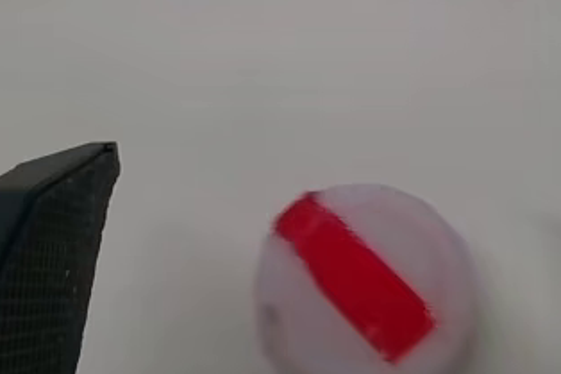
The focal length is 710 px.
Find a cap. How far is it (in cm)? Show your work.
Location: (361, 294)
Edges: (256, 304), (476, 304)
Size in pixels = 476 − 256 = 220 px
Actual size ≈ 3.7 cm
Depth = focal length × actual size ÷ size in pixels = 710 × 3.7 ÷ 220 = 11.9 cm
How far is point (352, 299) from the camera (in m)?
0.12
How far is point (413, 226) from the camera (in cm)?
12.6
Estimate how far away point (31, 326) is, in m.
0.07
